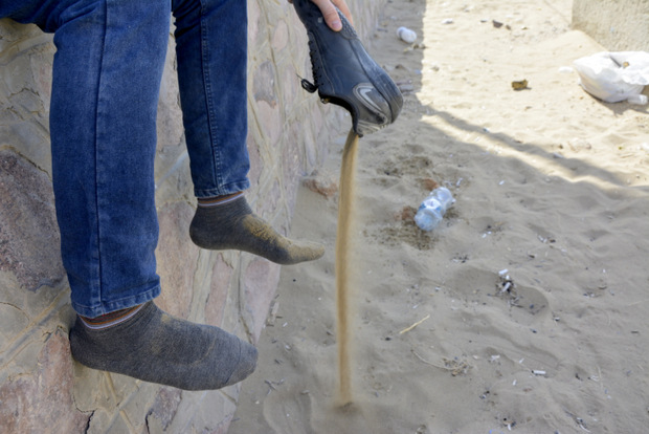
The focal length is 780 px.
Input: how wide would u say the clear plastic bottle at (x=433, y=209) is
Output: 0.07 m
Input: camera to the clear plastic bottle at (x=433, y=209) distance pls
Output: 2.31 m
